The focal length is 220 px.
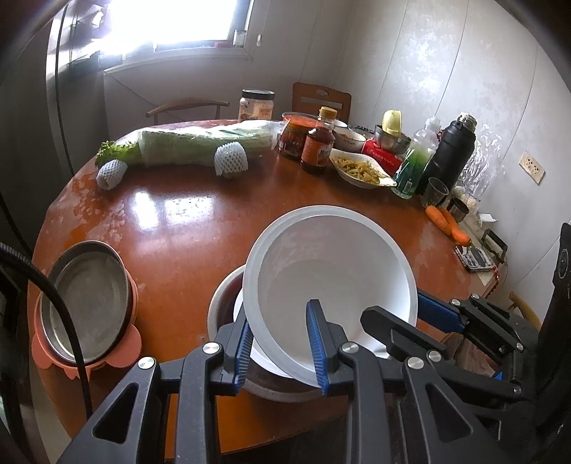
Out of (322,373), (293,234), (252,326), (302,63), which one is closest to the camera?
(322,373)

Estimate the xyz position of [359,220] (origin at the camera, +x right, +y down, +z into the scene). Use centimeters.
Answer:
(5.1, -1.9, 14.1)

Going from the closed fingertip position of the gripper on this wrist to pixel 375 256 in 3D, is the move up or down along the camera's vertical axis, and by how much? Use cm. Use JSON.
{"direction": "up", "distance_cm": 3.0}

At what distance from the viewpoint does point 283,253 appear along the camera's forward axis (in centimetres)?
14.5

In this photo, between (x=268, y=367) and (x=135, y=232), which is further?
(x=135, y=232)

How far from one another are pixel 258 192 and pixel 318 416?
355 millimetres

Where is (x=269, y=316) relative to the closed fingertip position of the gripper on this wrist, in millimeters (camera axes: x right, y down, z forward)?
(-10, 11, 16)

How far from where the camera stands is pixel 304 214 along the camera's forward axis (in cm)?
13.5

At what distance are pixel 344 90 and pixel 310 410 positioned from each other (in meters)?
1.65

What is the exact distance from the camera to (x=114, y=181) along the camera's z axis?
31.1 cm

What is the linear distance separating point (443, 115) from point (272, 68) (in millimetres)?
1047

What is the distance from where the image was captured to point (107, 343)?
0.485 ft

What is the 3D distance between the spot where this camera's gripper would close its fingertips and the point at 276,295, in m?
0.02

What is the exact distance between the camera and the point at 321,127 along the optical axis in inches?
15.99

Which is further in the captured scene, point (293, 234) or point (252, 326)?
point (293, 234)

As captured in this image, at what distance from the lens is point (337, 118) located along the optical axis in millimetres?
1240

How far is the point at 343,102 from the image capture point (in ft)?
3.84

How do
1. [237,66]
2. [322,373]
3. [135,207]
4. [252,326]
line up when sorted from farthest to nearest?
[237,66]
[135,207]
[252,326]
[322,373]

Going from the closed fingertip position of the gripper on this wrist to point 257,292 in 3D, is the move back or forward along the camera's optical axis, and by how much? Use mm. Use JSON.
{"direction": "back", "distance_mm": 24}

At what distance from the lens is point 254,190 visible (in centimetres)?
39.0

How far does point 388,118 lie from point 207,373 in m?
0.64

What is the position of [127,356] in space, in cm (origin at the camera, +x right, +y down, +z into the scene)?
(-14.0, 9.6, 14.2)

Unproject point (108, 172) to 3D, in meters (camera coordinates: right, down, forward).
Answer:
(-0.328, -0.144, 0.295)

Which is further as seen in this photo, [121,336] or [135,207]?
[135,207]

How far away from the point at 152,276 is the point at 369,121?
137.7cm

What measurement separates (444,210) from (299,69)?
131.2 cm

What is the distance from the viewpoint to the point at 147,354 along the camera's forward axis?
6.91 inches
